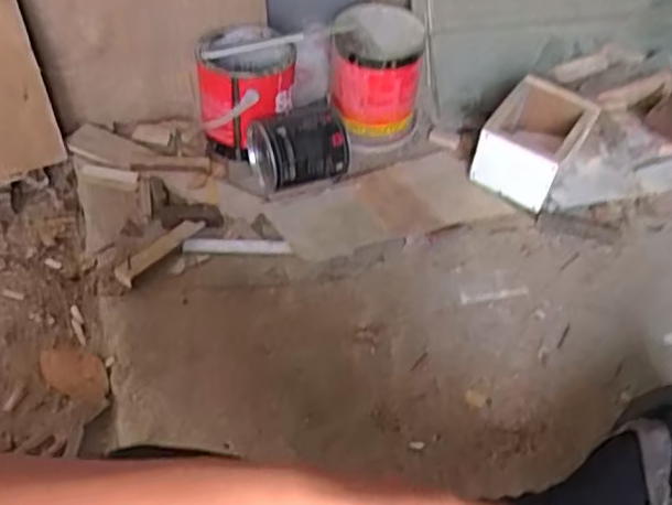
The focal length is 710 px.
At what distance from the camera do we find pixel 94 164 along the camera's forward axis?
108.3 centimetres

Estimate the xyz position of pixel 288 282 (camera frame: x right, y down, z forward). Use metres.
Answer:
(-0.065, 0.041, 0.951)

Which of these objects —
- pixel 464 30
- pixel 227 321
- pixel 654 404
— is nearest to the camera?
pixel 654 404

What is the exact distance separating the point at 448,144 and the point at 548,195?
0.640ft

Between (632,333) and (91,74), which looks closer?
(632,333)

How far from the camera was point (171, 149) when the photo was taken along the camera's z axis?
1110 mm

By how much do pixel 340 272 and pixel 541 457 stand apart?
0.351 m

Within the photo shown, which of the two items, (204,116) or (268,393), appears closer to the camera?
(268,393)

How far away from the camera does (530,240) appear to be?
40.92 inches

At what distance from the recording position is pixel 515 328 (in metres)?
0.920

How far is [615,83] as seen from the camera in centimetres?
129.3

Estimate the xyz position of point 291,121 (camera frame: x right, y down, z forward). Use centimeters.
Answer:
(-6.6, -19.2, 104.0)

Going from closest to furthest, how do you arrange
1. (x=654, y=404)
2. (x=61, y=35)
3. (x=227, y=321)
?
(x=654, y=404)
(x=227, y=321)
(x=61, y=35)

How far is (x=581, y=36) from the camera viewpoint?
127.5cm

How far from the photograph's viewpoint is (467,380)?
0.848m

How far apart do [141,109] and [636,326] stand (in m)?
0.830

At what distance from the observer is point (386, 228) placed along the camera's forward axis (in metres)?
1.022

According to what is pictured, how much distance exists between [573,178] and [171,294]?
2.151ft

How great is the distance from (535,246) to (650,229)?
7.80 inches

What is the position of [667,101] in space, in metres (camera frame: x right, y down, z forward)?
(0.602, -0.273, 1.283)

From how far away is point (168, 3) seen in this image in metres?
1.058

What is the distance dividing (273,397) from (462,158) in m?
0.542

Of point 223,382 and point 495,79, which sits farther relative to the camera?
point 495,79
